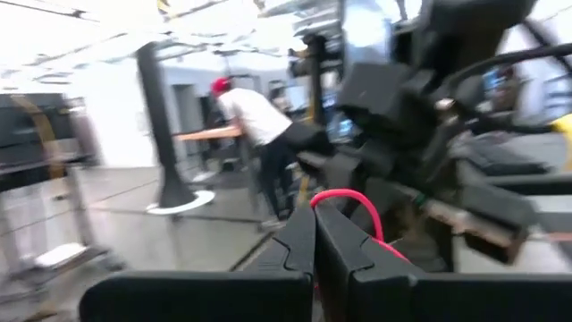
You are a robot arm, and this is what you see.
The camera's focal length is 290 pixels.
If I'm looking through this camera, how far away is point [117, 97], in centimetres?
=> ~483.6 centimetres.
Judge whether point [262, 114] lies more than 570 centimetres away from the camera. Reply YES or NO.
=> NO.
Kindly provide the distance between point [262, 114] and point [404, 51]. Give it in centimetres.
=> ~221.4 centimetres.
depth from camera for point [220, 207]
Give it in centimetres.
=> ~345.9 centimetres.
